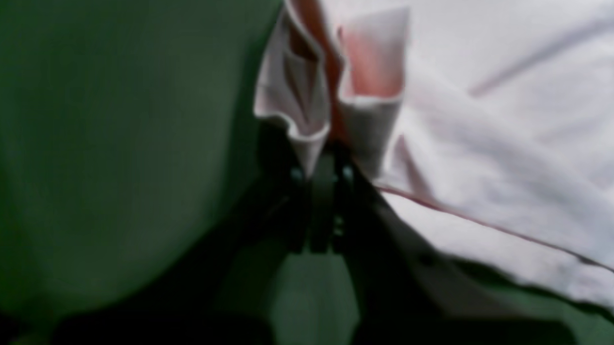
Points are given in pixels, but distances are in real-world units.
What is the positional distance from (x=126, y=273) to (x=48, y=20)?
0.340 feet

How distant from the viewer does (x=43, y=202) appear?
10.7cm

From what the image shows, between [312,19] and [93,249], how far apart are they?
0.131 metres

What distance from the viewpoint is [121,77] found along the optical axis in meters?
0.110

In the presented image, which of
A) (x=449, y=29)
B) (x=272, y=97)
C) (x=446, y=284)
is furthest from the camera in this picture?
(x=449, y=29)

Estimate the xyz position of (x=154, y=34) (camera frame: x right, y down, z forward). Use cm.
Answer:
(-6.3, -5.7, 11.2)

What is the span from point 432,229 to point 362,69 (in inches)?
3.62

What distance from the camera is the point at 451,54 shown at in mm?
146

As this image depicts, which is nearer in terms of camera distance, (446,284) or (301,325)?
(446,284)

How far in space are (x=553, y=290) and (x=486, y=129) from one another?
4.81 inches

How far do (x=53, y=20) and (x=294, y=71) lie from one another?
0.303 ft

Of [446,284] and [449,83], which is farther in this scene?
[449,83]

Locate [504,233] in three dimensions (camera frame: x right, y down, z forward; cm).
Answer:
(11.9, 3.7, 15.9)

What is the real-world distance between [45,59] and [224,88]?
65 millimetres

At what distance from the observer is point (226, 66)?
4.77 inches

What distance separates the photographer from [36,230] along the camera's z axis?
0.107 meters

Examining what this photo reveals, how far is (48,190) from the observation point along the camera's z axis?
107mm

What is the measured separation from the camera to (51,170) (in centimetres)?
10.7

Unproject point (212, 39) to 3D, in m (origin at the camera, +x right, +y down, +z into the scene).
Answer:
(-0.041, -0.058, 0.118)

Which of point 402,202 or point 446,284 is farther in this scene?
point 402,202

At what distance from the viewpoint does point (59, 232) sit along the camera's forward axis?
109 mm

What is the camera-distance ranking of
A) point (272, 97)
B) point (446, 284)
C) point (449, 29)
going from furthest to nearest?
point (449, 29) → point (272, 97) → point (446, 284)

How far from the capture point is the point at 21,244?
0.106 metres
